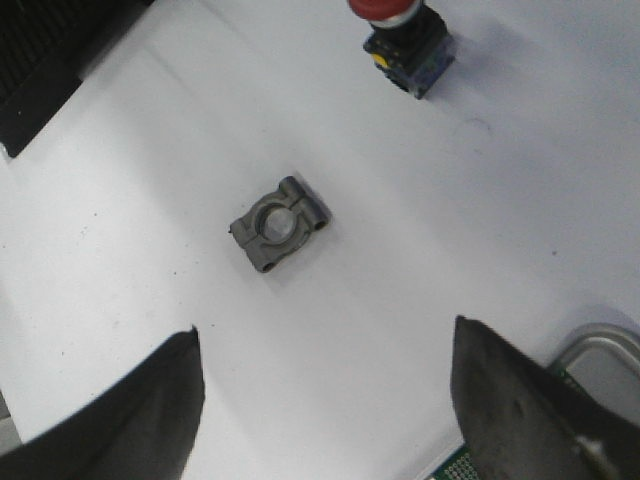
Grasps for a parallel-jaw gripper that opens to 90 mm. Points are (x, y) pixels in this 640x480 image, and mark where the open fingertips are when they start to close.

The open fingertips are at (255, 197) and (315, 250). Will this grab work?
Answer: Yes

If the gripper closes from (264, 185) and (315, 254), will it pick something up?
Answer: Yes

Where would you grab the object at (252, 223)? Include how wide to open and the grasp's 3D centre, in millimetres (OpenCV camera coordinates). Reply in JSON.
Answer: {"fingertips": [[254, 190], [309, 263]], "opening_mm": 64, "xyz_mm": [-22, -2, 303]}

